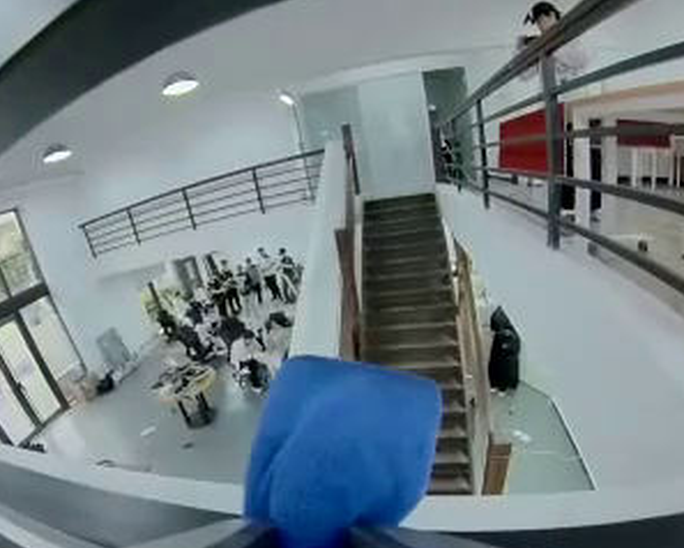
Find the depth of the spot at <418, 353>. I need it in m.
I'd estimate 4.11 m.
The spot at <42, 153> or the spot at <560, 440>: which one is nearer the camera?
It's the spot at <560, 440>.
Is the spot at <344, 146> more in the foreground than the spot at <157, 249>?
Yes
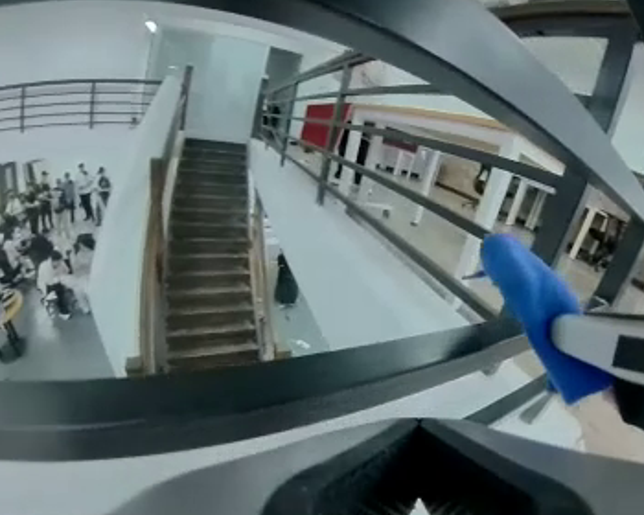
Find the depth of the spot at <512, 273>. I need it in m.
I'd estimate 0.17 m.
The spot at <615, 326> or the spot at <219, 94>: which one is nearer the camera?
It's the spot at <615, 326>.
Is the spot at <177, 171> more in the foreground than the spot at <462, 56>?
No
